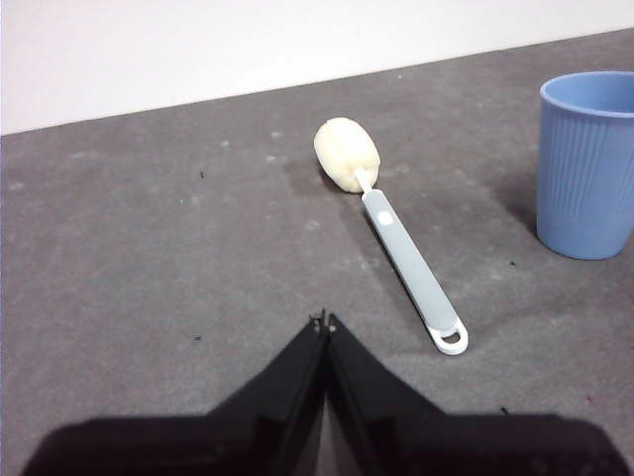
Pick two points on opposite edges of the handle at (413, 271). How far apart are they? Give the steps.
Actual span ≈ 1.8 cm
Endpoints: (402, 278), (426, 264)
Apparent span = √((426 − 402)² + (278 − 264)²) = 28 px
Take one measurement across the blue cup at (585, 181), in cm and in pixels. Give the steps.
Actual span ≈ 12.5 cm
Endpoints: (585, 72), (585, 259)
Apparent span = 259 − 72 = 187 px
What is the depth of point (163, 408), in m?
0.243
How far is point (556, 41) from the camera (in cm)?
76.4
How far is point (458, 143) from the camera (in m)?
0.483
